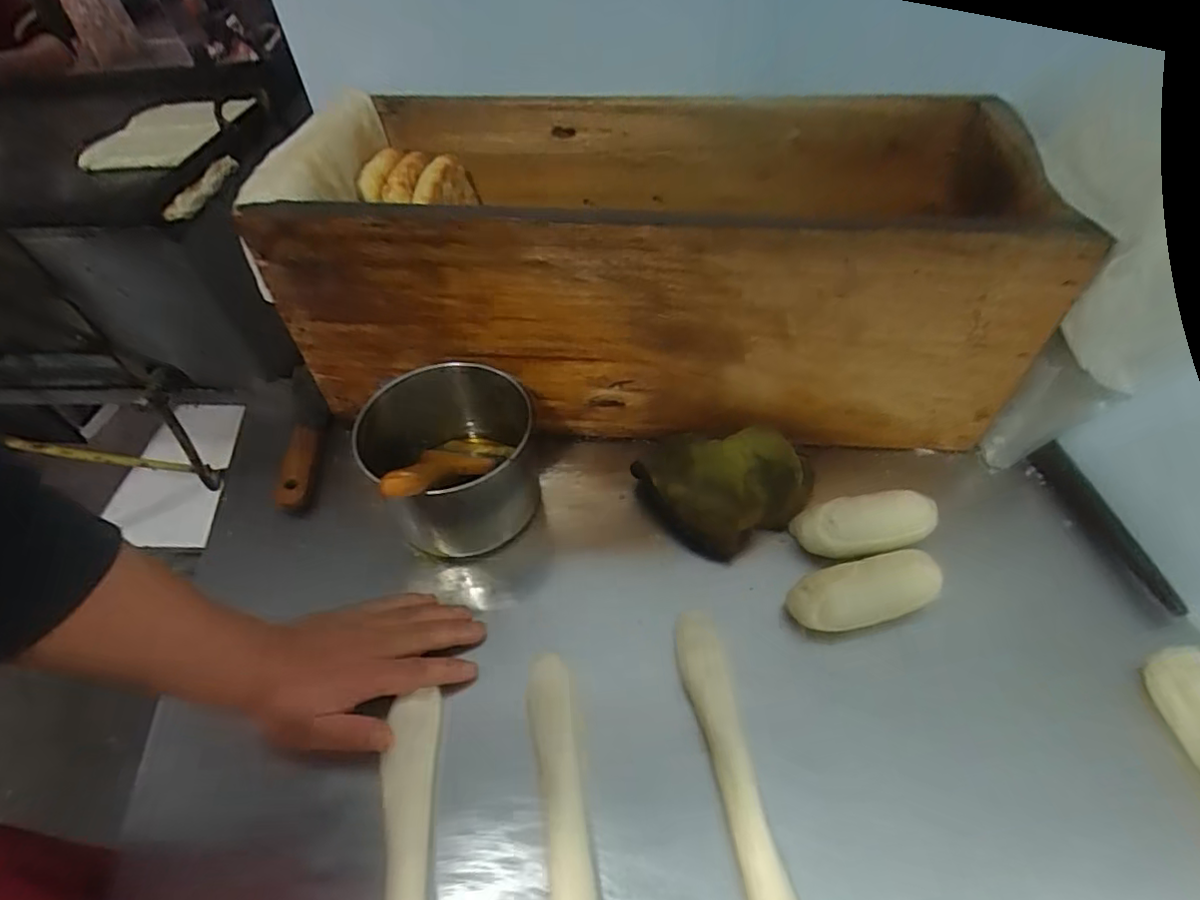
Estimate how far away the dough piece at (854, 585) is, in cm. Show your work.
Opposite edges: (785, 610), (942, 573)
Actual span ~ 12.7 cm
Span in pixels = sqrt((942 - 785)**2 + (610 - 573)**2) = 161 px
Focal length ~ 590 px
Depth = focal length * actual span / span in pixels = 590 * 12.7 / 161 = 46.5 cm
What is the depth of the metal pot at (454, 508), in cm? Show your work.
Opposite edges: (446, 361), (446, 559)
Actual span ~ 17.2 cm
Span in pixels = 559 - 361 = 198 px
Depth = focal length * actual span / span in pixels = 590 * 17.2 / 198 = 51.3 cm
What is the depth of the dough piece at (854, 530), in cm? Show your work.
Opposite edges: (793, 538), (938, 509)
Actual span ~ 12.5 cm
Span in pixels = sqrt((938 - 793)**2 + (538 - 509)**2) = 148 px
Depth = focal length * actual span / span in pixels = 590 * 12.5 / 148 = 49.8 cm
